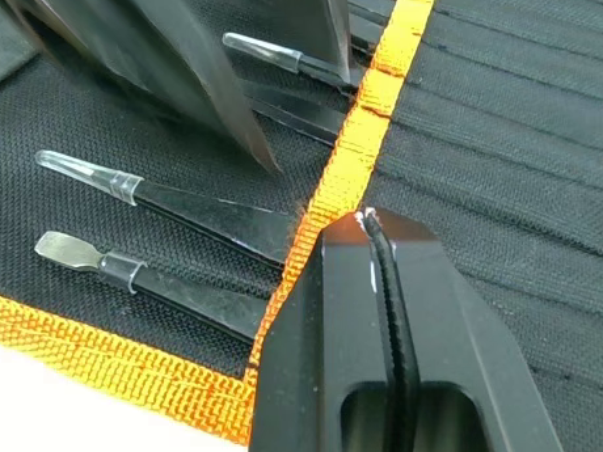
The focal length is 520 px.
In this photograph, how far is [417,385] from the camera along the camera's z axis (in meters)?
0.058

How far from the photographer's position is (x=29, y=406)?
95 mm

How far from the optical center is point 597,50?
0.134m

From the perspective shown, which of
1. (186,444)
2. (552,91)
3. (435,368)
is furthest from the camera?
(552,91)

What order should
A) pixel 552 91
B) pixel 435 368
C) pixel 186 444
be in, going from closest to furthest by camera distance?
pixel 435 368 → pixel 186 444 → pixel 552 91

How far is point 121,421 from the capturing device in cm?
9.3

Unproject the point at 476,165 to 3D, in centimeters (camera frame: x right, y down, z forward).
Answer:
(3.9, -1.4, 11.3)

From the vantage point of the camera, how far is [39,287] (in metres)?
0.101

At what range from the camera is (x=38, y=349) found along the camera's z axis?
9.6 centimetres

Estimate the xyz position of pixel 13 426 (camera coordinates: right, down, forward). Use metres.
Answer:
(-0.051, 0.035, 0.094)

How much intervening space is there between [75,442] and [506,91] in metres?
0.121

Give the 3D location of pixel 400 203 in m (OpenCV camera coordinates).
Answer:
(0.022, -0.005, 0.111)

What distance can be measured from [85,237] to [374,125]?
0.068 metres

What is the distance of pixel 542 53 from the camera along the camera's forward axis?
0.437 feet

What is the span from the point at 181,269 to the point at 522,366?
0.212 ft

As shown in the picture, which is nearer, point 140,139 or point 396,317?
point 396,317

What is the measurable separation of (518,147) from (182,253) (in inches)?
3.02

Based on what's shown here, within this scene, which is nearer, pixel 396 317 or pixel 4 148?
pixel 396 317

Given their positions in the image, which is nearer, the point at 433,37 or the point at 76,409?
the point at 76,409

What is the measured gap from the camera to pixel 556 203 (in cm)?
10.3

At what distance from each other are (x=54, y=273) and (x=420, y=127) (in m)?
0.085

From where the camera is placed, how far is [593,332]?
98 mm
